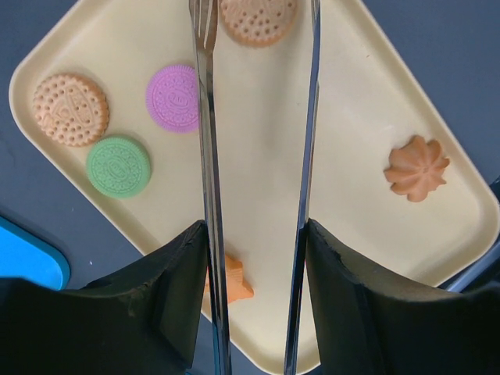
Distance check: which is farther from the gripper's fingertips, the orange cookie at column 70, row 105 or the pink cookie at column 173, row 90?
orange cookie
Which sideways direction should the gripper take to stay clear of the blue lid?
right
Compared to the orange cookie at column 70, row 105, which way vertically is the blue lid in the image, down or up?
down
